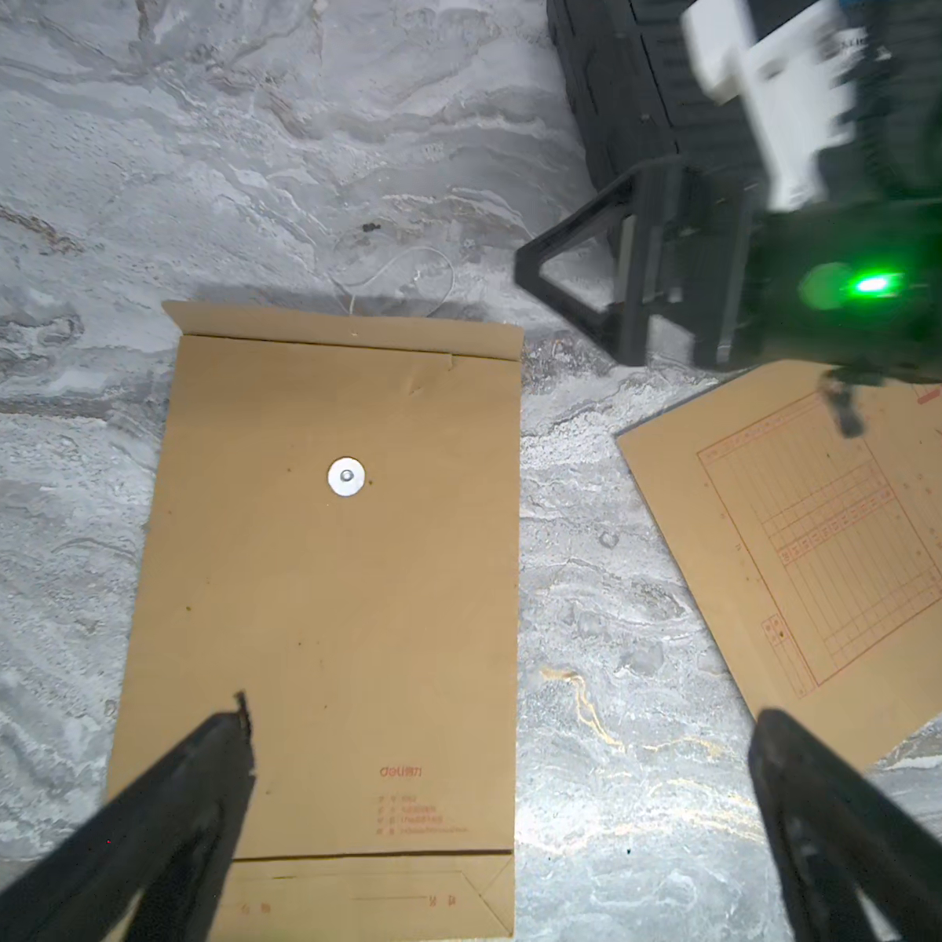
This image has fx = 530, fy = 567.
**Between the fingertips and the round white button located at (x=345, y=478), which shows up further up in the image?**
The round white button located at (x=345, y=478) is further up in the image.

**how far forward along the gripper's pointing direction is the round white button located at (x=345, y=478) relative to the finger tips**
Estimated 9.7in.

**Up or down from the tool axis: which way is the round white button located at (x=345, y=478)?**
Shift down.

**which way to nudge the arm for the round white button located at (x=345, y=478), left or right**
The round white button located at (x=345, y=478)? left.

